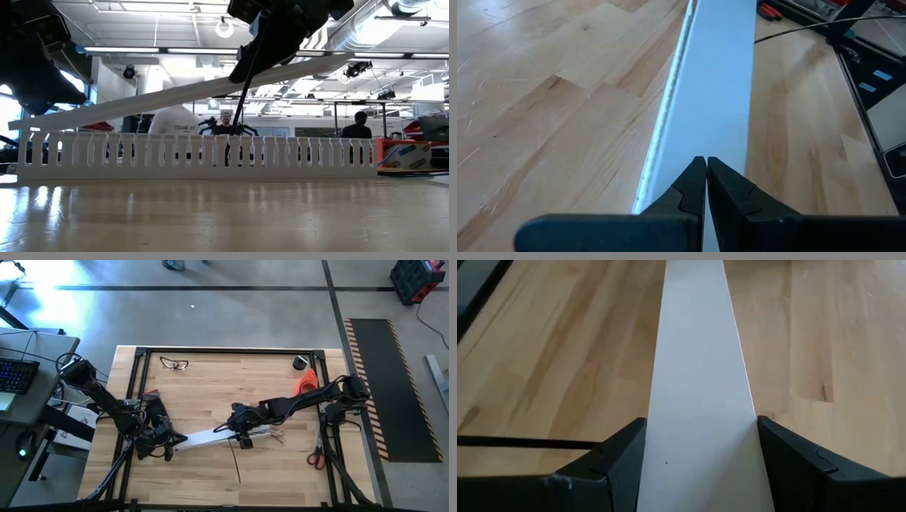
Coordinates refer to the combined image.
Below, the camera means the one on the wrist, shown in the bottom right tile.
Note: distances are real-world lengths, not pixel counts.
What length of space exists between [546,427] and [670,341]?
0.537 ft

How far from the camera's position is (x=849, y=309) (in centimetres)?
27.5

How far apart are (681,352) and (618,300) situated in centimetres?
19.5

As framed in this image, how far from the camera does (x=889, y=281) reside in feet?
0.961

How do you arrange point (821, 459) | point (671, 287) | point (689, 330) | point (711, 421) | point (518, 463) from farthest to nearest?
1. point (518, 463)
2. point (671, 287)
3. point (689, 330)
4. point (711, 421)
5. point (821, 459)

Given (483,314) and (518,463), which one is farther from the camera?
(483,314)

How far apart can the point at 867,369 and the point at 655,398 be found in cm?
24.9

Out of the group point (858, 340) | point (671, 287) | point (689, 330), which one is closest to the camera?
point (689, 330)

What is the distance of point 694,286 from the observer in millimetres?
163

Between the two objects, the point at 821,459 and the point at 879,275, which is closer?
the point at 821,459

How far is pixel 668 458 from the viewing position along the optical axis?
3.47 inches

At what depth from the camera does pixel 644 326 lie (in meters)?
0.266

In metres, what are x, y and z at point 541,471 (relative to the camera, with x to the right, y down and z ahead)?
(-0.123, 0.075, 0.202)

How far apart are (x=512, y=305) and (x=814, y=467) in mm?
344

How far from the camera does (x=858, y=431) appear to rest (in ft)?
0.714

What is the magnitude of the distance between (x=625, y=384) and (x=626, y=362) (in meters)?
0.026

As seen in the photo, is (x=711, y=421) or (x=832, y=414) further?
(x=832, y=414)

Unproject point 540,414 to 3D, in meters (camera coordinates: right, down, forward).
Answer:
(-0.136, 0.028, 0.223)

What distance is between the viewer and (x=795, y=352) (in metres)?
0.252

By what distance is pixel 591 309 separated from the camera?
0.905 ft

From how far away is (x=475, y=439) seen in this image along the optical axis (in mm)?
213

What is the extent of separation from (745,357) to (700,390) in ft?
0.517

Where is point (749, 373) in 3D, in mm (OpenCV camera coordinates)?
(71, -13, 242)
